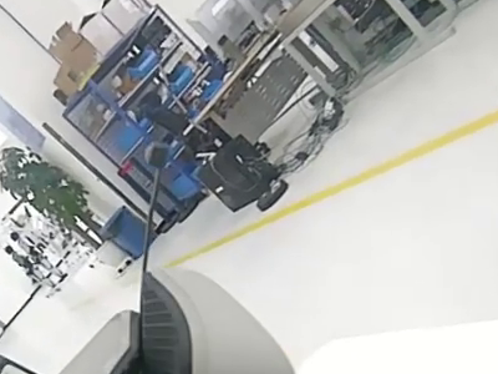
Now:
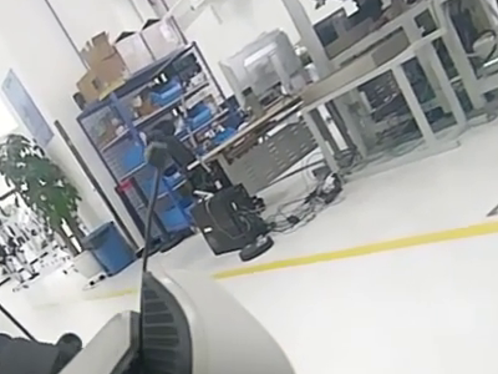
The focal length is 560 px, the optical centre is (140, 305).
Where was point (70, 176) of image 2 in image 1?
[71, 173]
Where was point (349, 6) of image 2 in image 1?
out of view
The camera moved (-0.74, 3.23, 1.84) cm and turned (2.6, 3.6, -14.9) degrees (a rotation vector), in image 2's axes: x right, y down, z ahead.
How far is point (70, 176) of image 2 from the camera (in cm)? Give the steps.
Same point in image 1: (71, 173)
Lens distortion: small
With the camera's turn undone = (71, 173) rotated by (-2.6, -3.6, 14.9) degrees = (69, 181)
Parallax in y = 181 - 176 = 5 px, too small to triangulate
Depth by eye ≈ 514.4 cm
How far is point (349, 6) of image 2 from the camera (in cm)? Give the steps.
Same point in image 1: out of view, so can't triangulate
Depth by eye ≈ 380.2 cm
